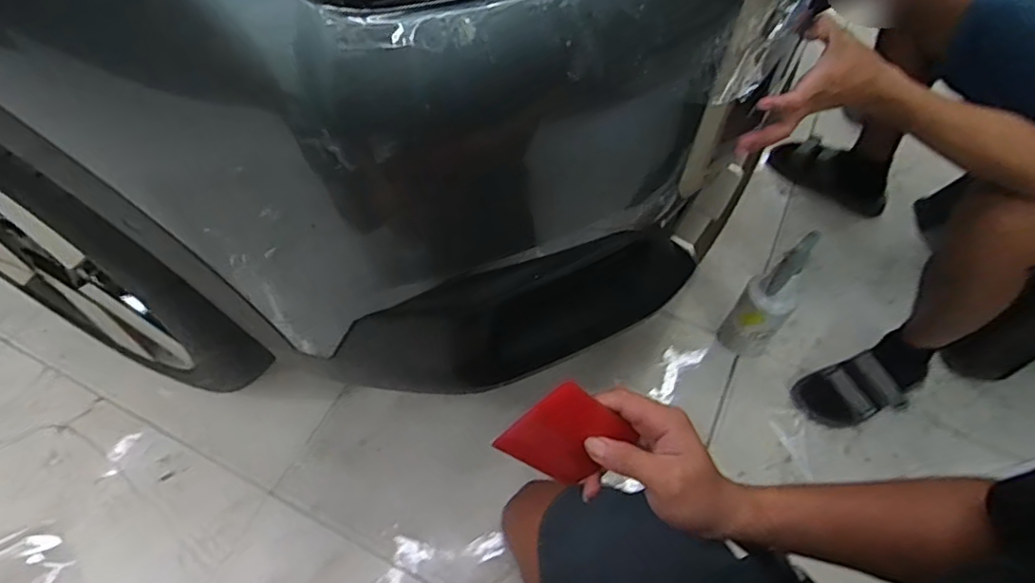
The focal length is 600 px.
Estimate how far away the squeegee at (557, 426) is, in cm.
45.0
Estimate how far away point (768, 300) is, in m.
0.92
